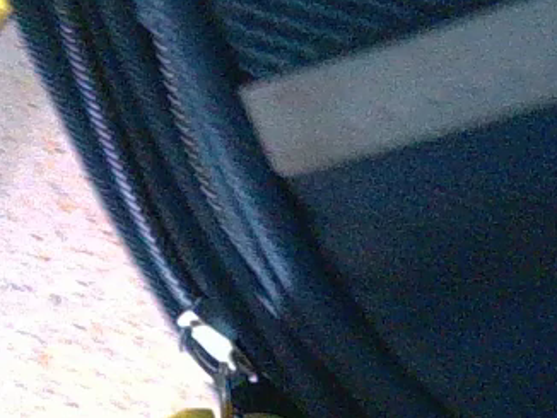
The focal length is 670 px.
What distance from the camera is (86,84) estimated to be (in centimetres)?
9.4

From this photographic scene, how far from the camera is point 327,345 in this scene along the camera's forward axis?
84mm

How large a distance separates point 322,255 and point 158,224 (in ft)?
0.08

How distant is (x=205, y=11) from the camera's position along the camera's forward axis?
0.08 meters

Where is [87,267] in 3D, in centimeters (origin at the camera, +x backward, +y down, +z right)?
(-21.1, 1.9, -6.1)

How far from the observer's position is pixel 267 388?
0.294 ft

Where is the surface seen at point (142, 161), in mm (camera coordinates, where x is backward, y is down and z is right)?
(-95, -7, -20)

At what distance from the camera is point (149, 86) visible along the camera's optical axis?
92 mm

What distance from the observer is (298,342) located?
8.7 centimetres

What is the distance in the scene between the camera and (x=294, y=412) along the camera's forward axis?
89mm

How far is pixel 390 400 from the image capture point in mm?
84

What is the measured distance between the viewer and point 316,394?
8.6 centimetres

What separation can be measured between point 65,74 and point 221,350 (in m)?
0.04

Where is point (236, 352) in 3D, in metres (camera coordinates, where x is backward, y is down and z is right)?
(-0.091, 0.019, -0.006)

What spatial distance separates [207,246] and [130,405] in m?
0.14
